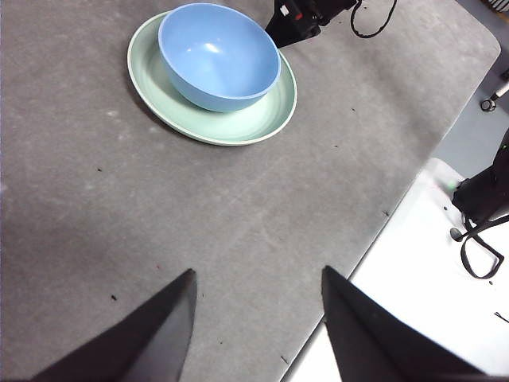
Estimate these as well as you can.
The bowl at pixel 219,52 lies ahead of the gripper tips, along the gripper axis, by 38.3 cm.
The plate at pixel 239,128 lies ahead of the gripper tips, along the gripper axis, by 31.9 cm.
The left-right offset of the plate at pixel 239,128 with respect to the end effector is 2.5 cm left.
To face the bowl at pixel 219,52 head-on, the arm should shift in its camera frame up.
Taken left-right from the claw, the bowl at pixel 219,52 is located 5.3 cm left.
